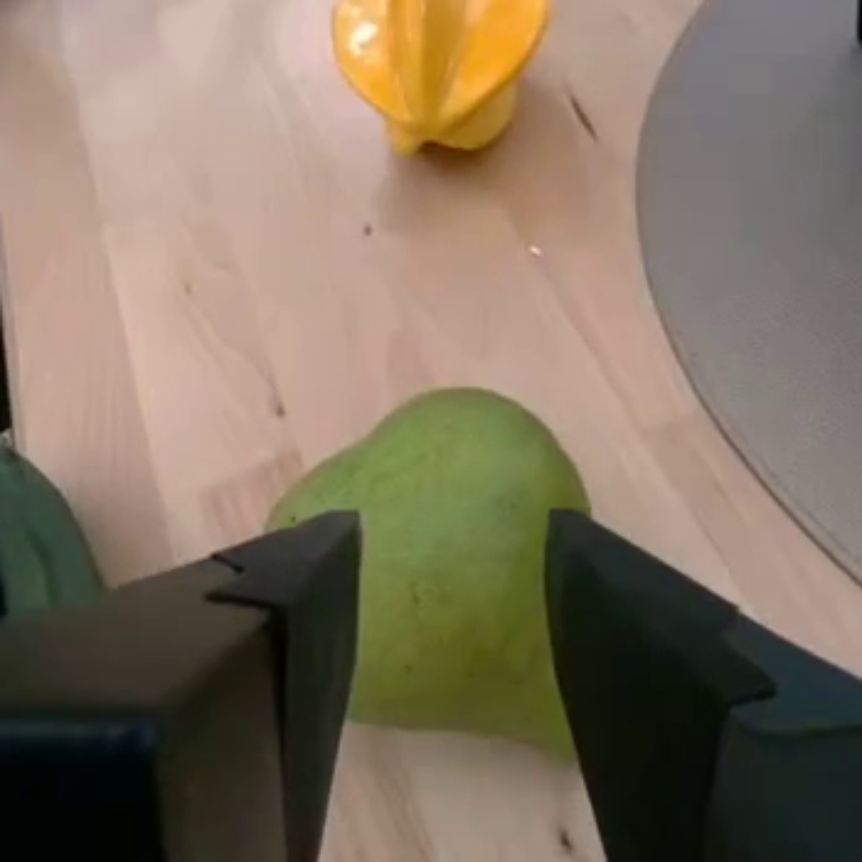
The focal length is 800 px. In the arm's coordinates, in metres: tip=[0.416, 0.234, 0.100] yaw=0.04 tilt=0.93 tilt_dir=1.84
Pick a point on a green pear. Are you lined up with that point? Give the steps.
Green pear: at (444, 550)
Going straight down, the gripper lands at: (500, 649)
Offset right in the image ≈ -0.007 m
Offset up in the image ≈ 0.017 m
Image right, in the arm's axes = (cos(yaw), sin(yaw)) = (cos(0.04), sin(0.04)) = (0.999, 0.040)
Image up, in the arm's axes = (-sin(yaw), cos(yaw)) = (-0.040, 0.999)
Move = offset right * image right + offset up * image up = -0.007 * (0.999, 0.040) + 0.017 * (-0.040, 0.999) = (-0.008, 0.017) m
Goal = tip + move = (0.416, 0.234) + (-0.008, 0.017) = (0.408, 0.251) m
Length of the move = sqrt((-0.008)^2 + 0.017^2) = 0.019 m
Lined up (within 0.02 m)? 0.019 < 0.02, so yes
